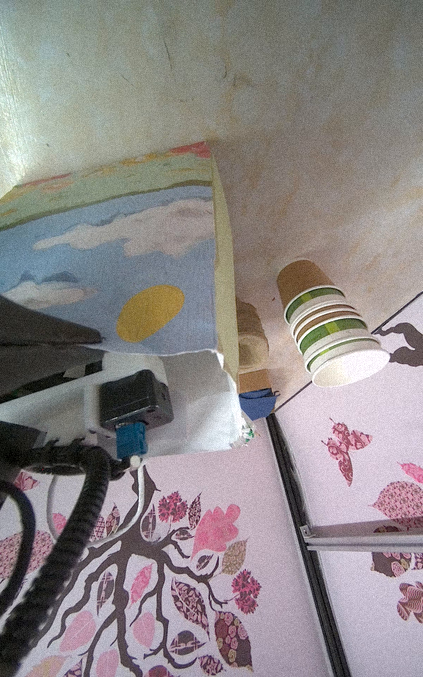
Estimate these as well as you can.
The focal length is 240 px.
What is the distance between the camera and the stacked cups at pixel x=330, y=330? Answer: 0.286 metres.
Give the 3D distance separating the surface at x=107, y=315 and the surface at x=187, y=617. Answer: 0.875 metres.
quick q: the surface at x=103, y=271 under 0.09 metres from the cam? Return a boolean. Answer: False
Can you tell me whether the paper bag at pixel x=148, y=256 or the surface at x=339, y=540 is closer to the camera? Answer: The paper bag at pixel x=148, y=256.
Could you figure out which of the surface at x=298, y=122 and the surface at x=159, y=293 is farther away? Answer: The surface at x=298, y=122.
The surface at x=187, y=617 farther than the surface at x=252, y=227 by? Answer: 0.265 metres.
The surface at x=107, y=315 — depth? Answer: 0.098 metres.
